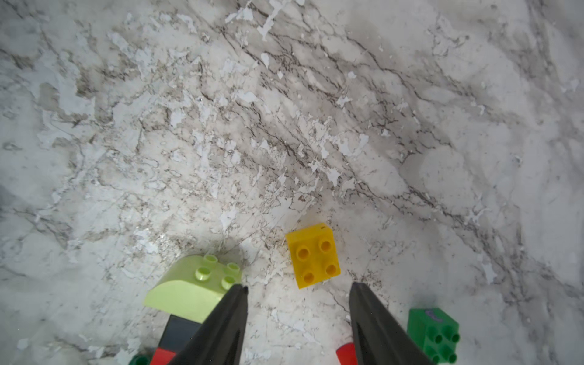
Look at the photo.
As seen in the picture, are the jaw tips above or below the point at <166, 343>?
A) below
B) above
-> B
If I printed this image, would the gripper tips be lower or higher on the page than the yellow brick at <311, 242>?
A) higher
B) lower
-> B
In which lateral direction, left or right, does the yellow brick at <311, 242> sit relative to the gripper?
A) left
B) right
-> B
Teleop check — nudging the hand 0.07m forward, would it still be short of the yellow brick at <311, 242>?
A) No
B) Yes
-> A
